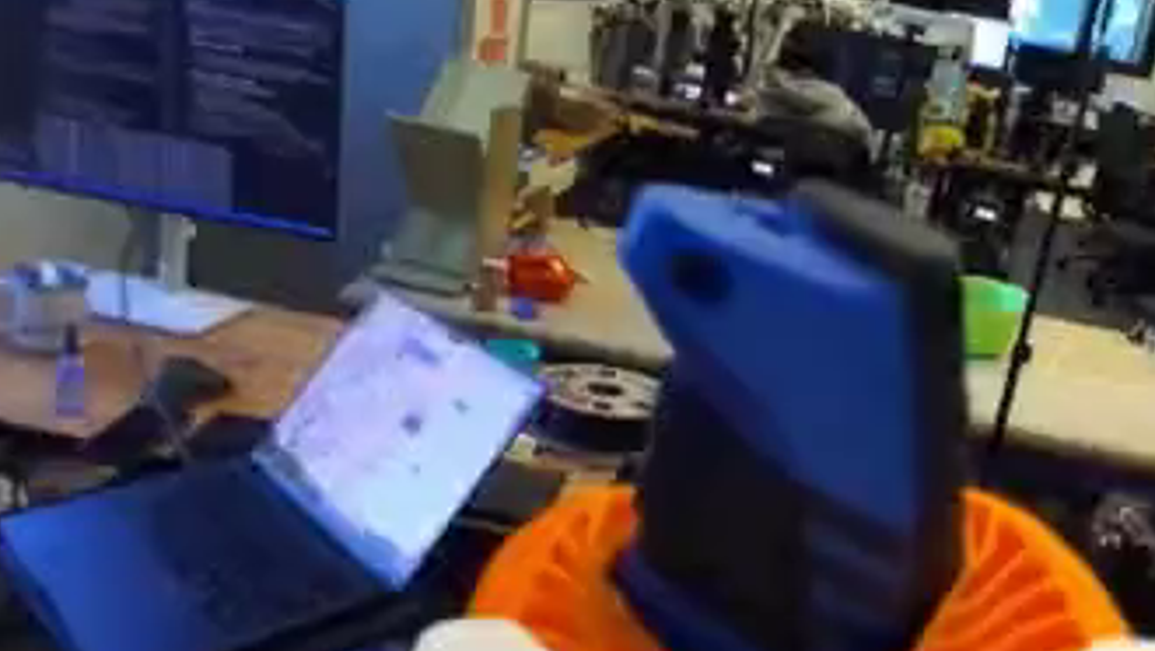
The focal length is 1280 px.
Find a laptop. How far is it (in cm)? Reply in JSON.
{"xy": [201, 561], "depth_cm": 108.6}
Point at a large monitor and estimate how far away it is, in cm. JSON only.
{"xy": [145, 71], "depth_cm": 181.8}
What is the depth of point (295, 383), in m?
1.76
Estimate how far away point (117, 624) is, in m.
0.99
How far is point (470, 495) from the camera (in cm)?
110.3
